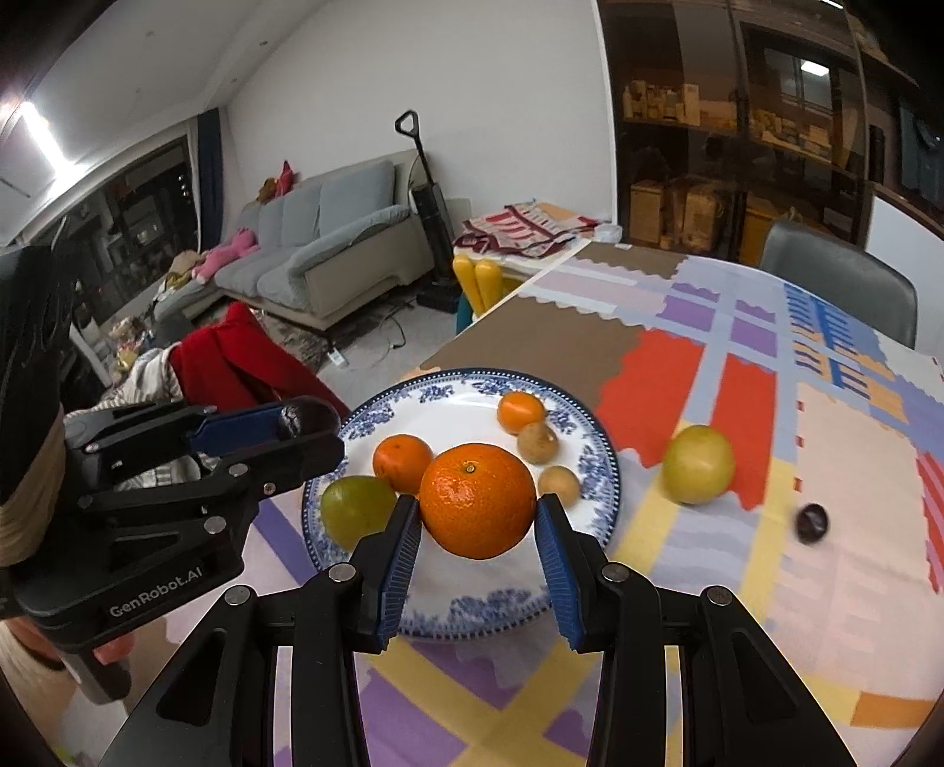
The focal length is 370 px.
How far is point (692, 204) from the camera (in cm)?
91.7
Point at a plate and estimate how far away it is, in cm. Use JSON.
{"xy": [457, 597], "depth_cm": 17.8}
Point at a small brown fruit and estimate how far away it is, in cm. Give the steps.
Position in the image: (538, 446)
Endpoints: (522, 428), (553, 459)
Size in pixels = √((553 − 522)² + (459 − 428)²) = 44 px
Physical size ≈ 2.9 cm
Depth = focal length × physical size ÷ size in pixels = 370 × 2.9 ÷ 44 = 24.4 cm
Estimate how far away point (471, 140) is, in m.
1.440
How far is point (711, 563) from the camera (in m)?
0.171
